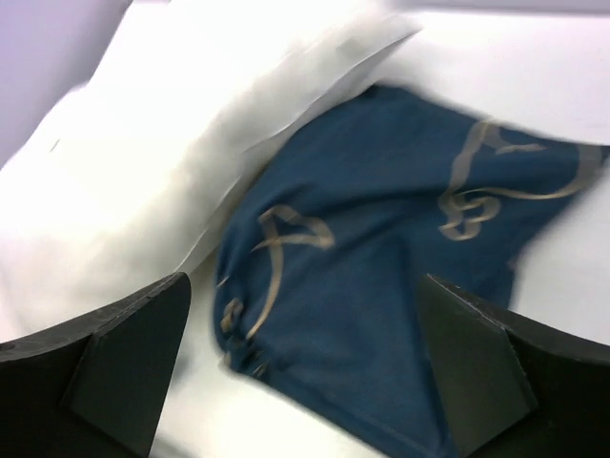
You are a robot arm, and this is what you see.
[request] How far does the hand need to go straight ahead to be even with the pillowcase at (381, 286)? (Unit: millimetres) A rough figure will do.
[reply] 137 mm
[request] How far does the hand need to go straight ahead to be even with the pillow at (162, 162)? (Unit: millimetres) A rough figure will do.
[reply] 217 mm
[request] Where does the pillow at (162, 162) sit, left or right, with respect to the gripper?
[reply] left
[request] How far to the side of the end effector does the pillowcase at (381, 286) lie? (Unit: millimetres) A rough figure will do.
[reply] right by 90 mm
